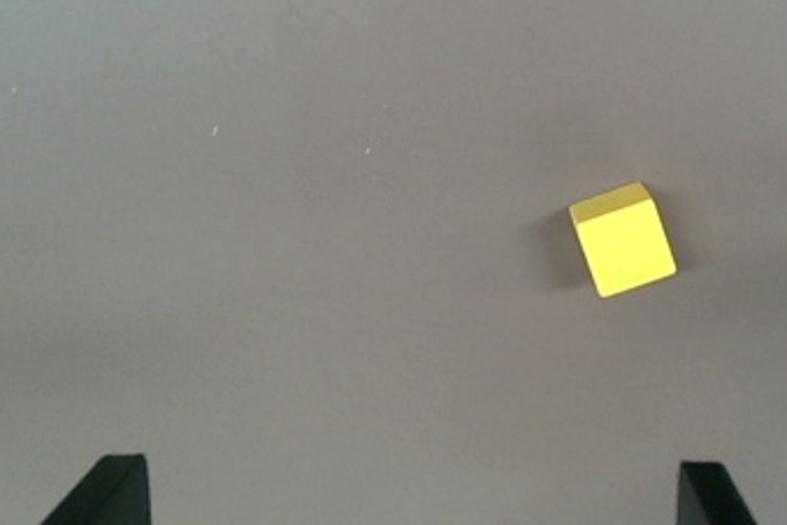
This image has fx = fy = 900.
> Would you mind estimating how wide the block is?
approx. 5.0 cm
